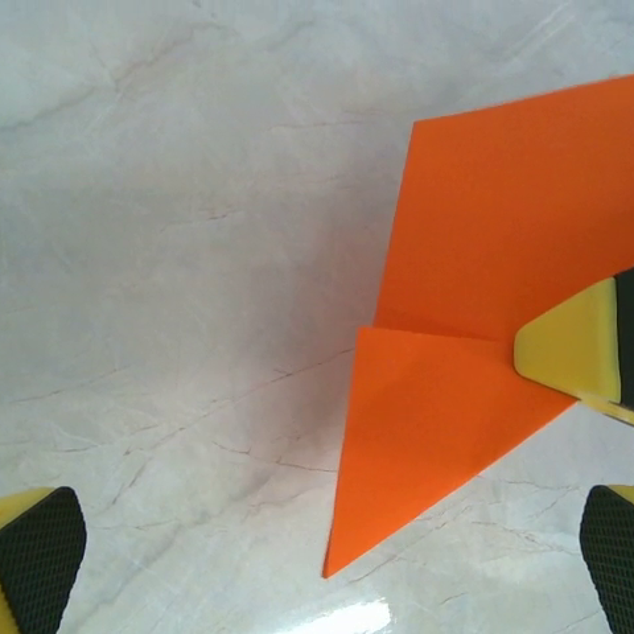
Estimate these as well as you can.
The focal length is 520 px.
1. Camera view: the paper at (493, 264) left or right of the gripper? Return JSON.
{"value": "right"}
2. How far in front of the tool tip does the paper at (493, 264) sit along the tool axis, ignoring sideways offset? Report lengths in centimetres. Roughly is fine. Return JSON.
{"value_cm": 11}
